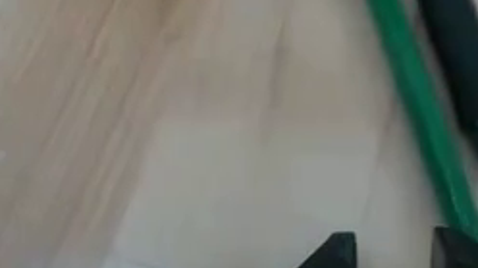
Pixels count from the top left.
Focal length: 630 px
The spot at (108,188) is 0 cm above the table.
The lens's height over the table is 12 cm.
